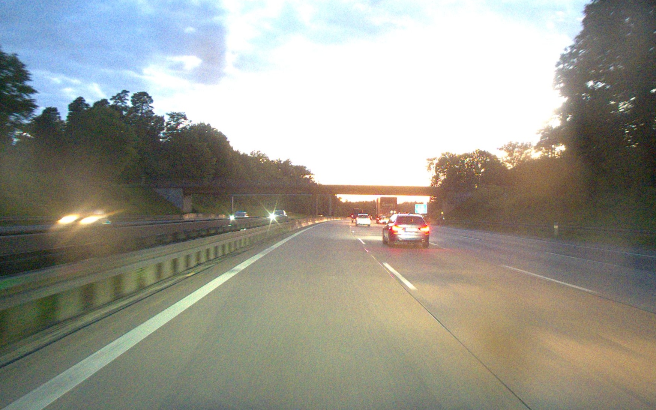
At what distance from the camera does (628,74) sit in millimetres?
54927

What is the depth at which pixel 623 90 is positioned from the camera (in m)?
58.2

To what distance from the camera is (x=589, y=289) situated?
1231cm

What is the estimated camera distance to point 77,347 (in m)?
6.56

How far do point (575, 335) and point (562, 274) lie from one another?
8.21 metres

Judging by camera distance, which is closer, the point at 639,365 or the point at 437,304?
the point at 639,365

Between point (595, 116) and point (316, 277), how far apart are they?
53.3m

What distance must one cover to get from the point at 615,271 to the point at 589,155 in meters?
52.0

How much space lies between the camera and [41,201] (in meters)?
66.8

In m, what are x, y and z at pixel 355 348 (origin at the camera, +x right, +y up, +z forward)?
(0.30, -1.51, 6.66)

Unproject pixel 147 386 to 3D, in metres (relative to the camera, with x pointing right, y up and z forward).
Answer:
(-1.55, -1.48, 5.21)

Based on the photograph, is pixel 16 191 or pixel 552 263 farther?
pixel 16 191

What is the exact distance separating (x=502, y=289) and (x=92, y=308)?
7590mm

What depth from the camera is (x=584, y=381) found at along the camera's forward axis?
5476 millimetres

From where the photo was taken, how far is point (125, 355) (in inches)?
245

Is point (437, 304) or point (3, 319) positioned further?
point (437, 304)

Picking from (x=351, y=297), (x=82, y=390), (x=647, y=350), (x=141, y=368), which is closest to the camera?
(x=82, y=390)

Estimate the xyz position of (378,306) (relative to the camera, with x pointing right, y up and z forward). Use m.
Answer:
(0.80, -1.54, 9.63)

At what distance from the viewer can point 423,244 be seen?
26386mm

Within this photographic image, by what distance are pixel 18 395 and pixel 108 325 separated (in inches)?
119

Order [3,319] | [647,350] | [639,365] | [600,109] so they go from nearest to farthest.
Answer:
[639,365] → [647,350] → [3,319] → [600,109]

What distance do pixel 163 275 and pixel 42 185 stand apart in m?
65.3

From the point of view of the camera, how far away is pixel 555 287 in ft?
41.3
